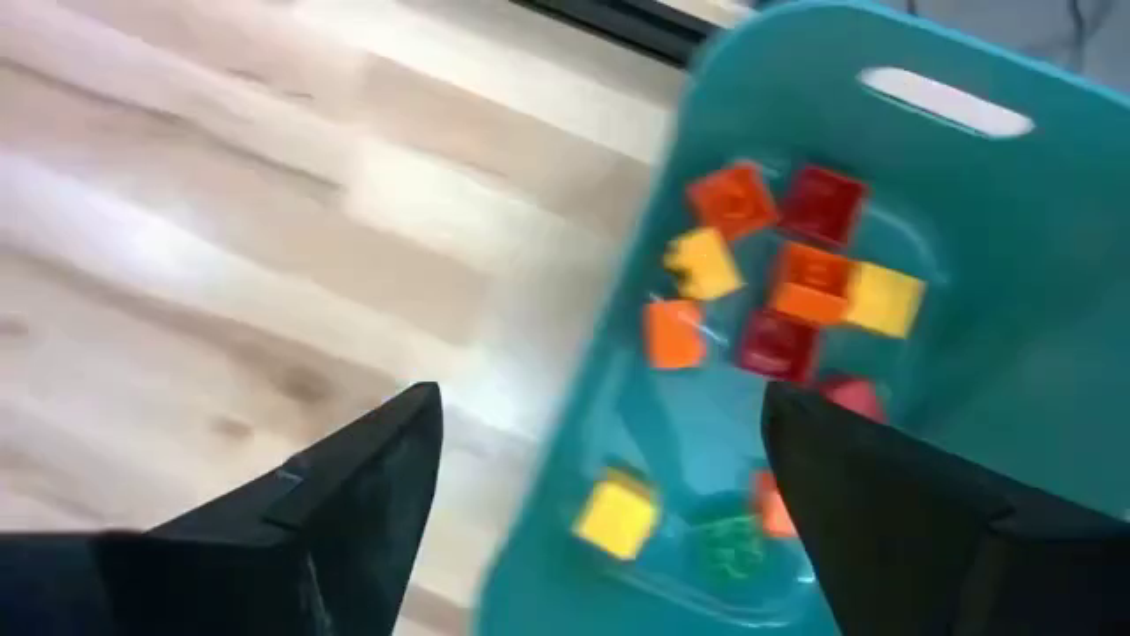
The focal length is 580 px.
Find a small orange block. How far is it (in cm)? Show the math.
Position in the image: (814, 272)
Opposite edges: (777, 275), (846, 296)
Span in pixels = sqrt((846 - 777)^2 + (296 - 275)^2) = 72 px
Actual span ≈ 3.3 cm
Depth = focal length * actual span / span in pixels = 580 * 3.3 / 72 = 26.6 cm
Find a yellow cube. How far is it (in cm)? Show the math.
Position in the image: (618, 520)
Opposite edges: (602, 547), (638, 482)
Span in pixels = sqrt((638 - 602)^2 + (547 - 482)^2) = 74 px
Actual span ≈ 3.6 cm
Depth = focal length * actual span / span in pixels = 580 * 3.6 / 74 = 28.2 cm
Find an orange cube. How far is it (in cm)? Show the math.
Position in the image: (731, 196)
Opposite edges: (697, 218), (767, 187)
Span in pixels = sqrt((767 - 697)^2 + (218 - 187)^2) = 77 px
Actual span ≈ 3.7 cm
Depth = focal length * actual span / span in pixels = 580 * 3.7 / 77 = 27.9 cm
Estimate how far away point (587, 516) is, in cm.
28.0
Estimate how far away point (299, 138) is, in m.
0.318
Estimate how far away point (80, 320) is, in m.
0.328
